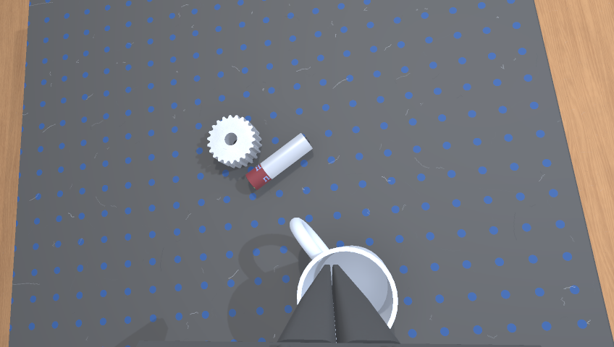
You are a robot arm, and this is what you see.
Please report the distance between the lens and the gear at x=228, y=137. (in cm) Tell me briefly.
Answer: I'd say 35.4 centimeters.
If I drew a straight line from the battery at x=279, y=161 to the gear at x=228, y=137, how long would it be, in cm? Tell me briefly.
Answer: It comes to 5.6 centimeters.
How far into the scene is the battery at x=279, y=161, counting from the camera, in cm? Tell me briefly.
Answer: Estimated at 33.9 centimeters.
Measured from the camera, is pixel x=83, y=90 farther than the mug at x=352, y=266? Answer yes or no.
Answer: Yes
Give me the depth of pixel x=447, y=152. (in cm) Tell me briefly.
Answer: Approximately 33.3 centimeters.
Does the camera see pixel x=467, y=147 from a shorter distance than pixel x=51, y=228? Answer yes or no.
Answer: Yes
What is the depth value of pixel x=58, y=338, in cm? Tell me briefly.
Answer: Looks like 36.3 centimeters.
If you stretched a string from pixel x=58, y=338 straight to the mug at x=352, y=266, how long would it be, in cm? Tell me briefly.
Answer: It comes to 29.4 centimeters.
